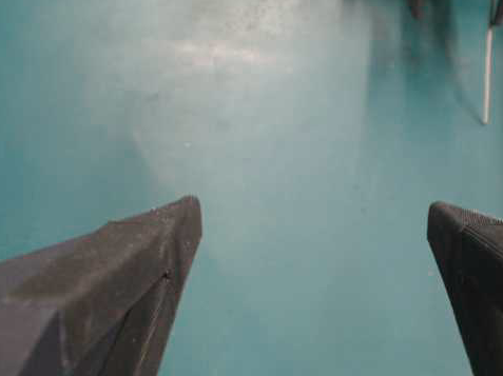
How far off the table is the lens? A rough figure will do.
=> about 26 cm
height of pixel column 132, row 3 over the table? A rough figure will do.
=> about 0 cm
